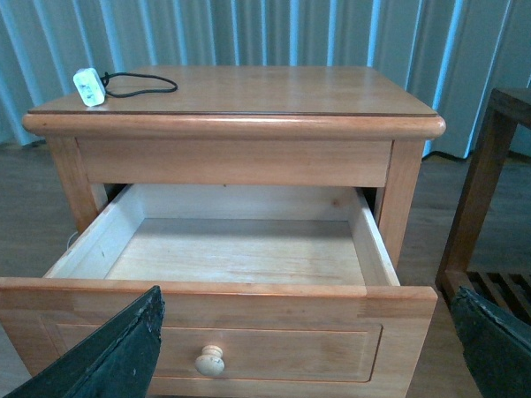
Input: What is the fingertip distance to the small white boxy charger located at (89,86)?
A. 40.9 cm B. 28.0 cm
Output: A
